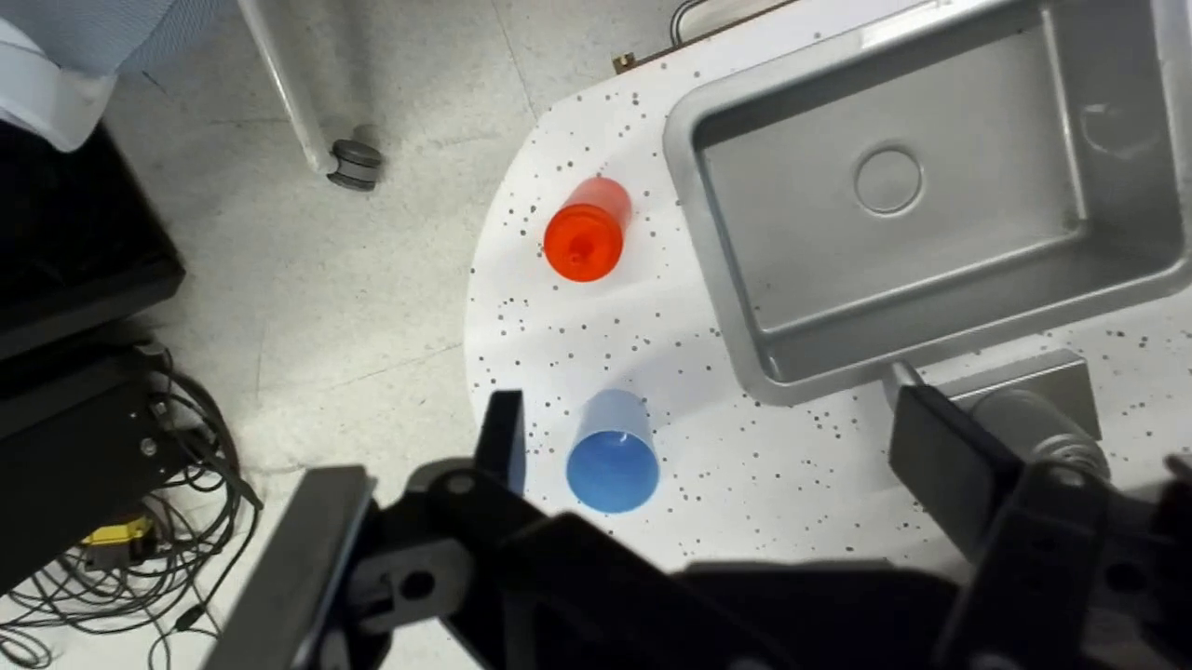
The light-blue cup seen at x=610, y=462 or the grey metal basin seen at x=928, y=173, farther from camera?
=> The grey metal basin, by depth.
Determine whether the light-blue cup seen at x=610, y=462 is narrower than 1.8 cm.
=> no
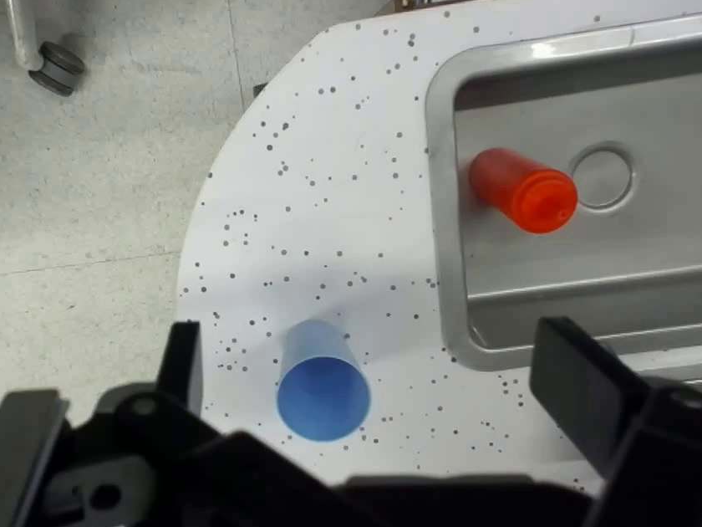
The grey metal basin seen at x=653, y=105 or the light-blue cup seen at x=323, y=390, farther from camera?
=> The grey metal basin, by depth.
